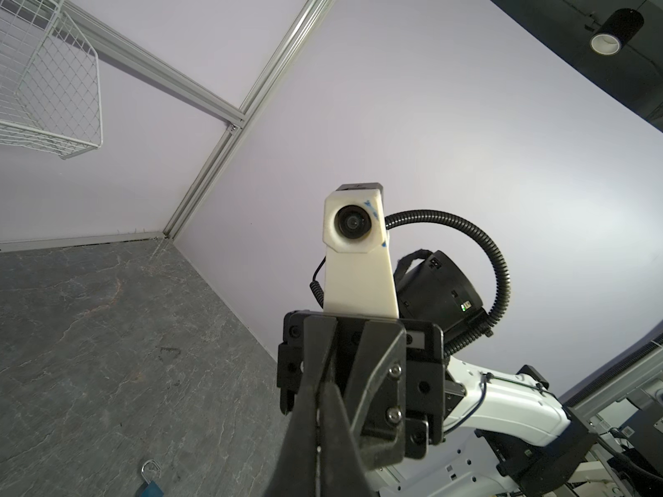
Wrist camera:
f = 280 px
hey which is further back, the surface at column 202, row 147 or the surface at column 133, row 55
The surface at column 202, row 147
What's the camera's distance to the surface at column 534, row 200?
Approximately 65 cm
i need the depth for the surface at column 223, row 123
Approximately 73 cm
Guess how far the surface at column 159, row 425 is from the lens.
Approximately 44 cm
Give an estimate of the distance between the surface at column 202, row 147 and the surface at column 534, row 200.
Approximately 81 cm
From the surface at column 124, row 22, how far is the surface at column 159, row 425?
Approximately 59 cm
